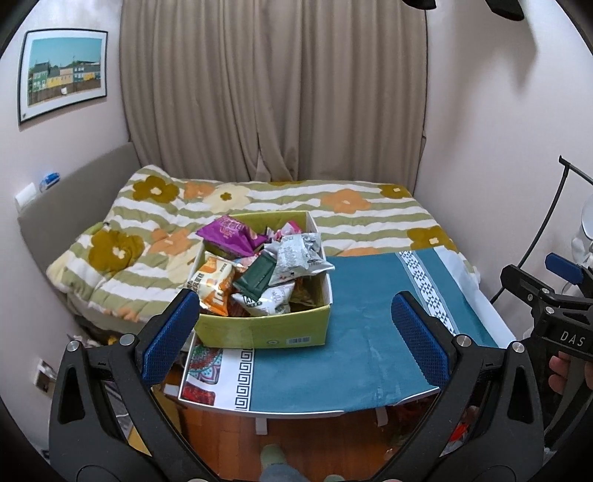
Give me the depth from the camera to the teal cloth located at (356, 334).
431 millimeters
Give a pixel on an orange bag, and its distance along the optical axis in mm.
(215, 286), 364 millimeters
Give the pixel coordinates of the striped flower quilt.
(334, 208)
